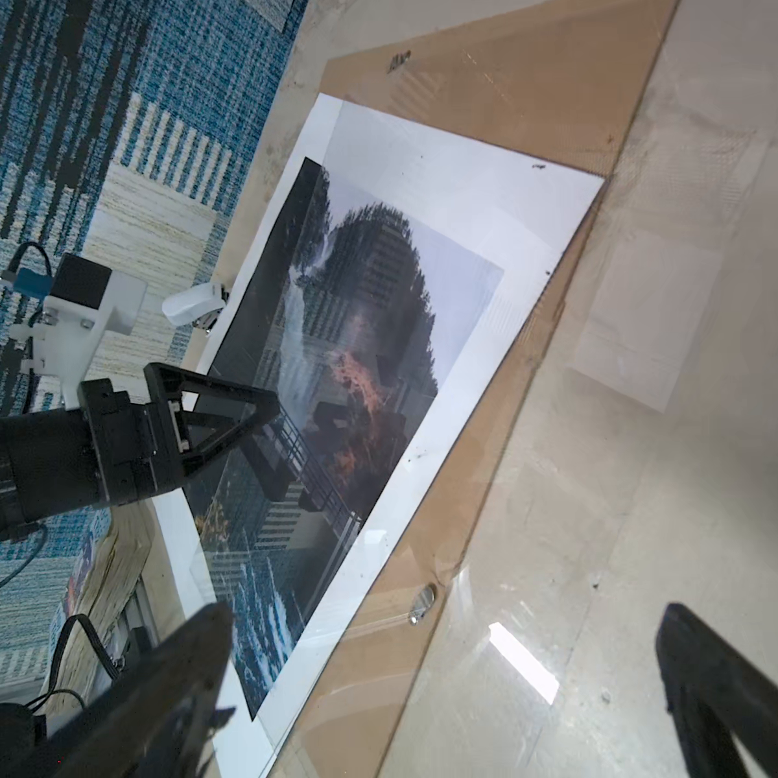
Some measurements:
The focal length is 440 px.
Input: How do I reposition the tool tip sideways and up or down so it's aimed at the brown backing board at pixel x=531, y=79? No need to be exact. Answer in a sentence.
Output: Correction is 0.05 meters to the right and 0.12 meters up.
